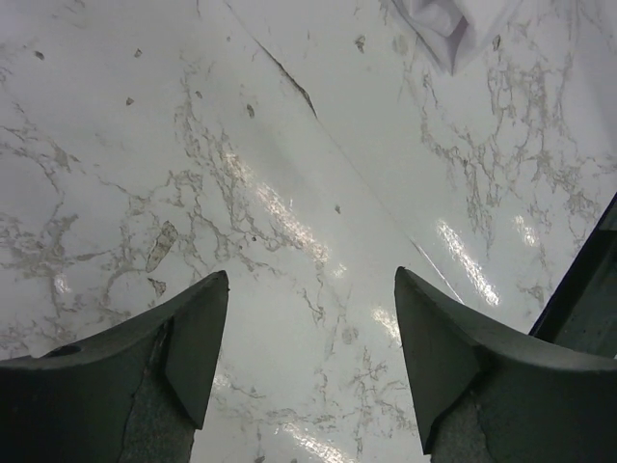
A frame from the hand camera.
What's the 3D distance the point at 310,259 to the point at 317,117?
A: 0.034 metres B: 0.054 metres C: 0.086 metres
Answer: C: 0.086 metres
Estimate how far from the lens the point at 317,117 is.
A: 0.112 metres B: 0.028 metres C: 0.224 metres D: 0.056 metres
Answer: C: 0.224 metres
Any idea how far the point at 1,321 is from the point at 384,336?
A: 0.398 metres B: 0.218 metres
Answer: B: 0.218 metres
